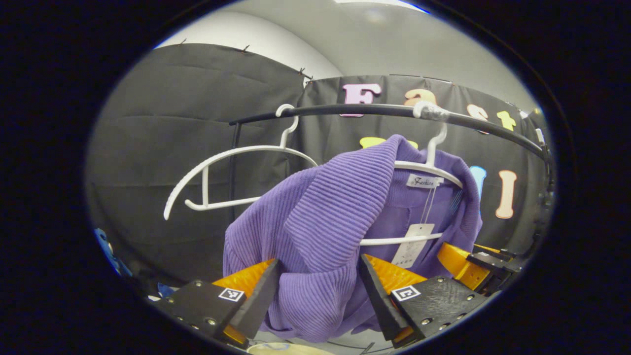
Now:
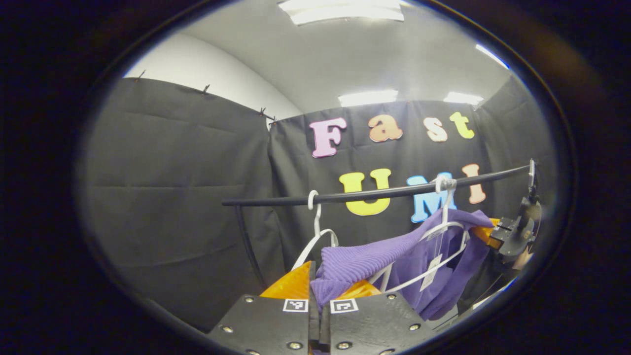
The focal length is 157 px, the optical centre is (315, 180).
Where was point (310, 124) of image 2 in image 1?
[344, 85]
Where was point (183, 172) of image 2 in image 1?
[208, 109]
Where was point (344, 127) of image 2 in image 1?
[378, 93]
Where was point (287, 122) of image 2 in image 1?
[323, 82]
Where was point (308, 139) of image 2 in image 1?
[339, 99]
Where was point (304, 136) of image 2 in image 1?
[336, 95]
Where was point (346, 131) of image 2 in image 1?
[380, 97]
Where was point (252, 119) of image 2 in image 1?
[288, 75]
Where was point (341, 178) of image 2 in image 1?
[362, 140]
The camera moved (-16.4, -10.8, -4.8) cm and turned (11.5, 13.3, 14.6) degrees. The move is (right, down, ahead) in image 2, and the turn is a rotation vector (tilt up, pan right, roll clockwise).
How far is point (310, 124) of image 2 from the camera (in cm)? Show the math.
Match in image 1: (344, 85)
Lens distortion: too large to triangulate
Estimated depth ≈ 117.4 cm
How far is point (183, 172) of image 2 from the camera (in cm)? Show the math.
Match in image 1: (208, 109)
Lens distortion: too large to triangulate
Estimated depth ≈ 61.2 cm
